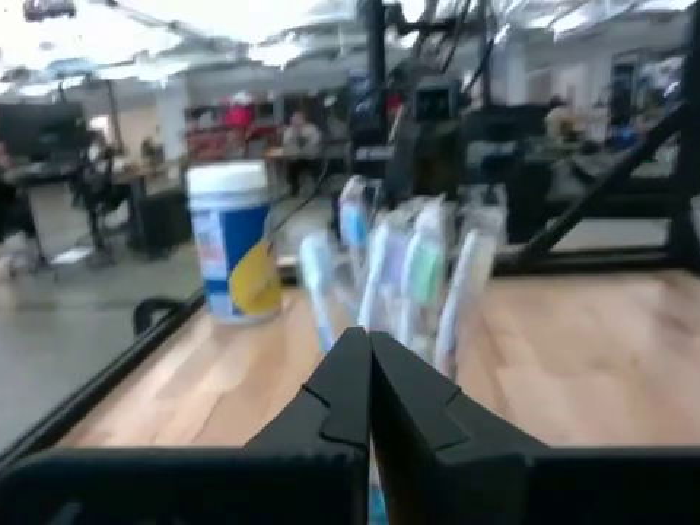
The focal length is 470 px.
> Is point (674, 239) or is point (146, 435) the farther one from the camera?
point (674, 239)
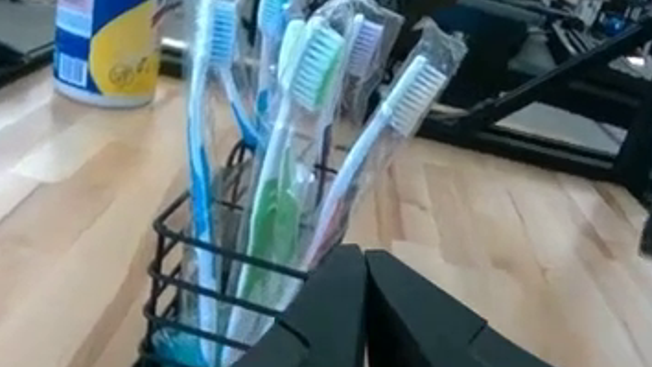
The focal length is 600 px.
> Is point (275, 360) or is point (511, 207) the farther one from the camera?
point (511, 207)
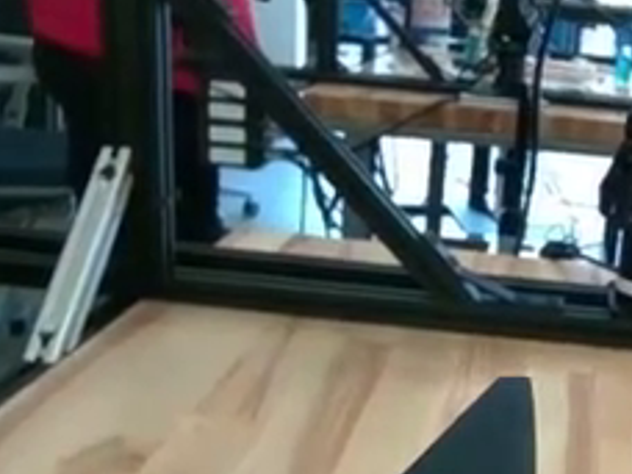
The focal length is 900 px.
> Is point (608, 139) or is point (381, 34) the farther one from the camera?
point (381, 34)
